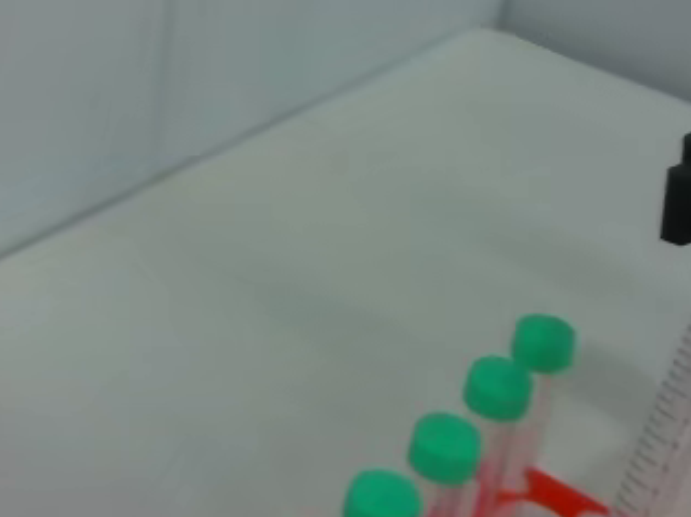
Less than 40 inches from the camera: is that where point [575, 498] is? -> yes
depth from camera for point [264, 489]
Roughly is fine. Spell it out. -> twenty-one inches
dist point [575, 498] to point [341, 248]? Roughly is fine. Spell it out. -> ten inches
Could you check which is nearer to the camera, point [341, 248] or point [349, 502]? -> point [349, 502]
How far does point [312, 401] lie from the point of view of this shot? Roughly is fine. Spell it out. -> twenty-three inches
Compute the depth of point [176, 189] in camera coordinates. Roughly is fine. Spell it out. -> twenty-eight inches
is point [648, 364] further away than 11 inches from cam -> yes
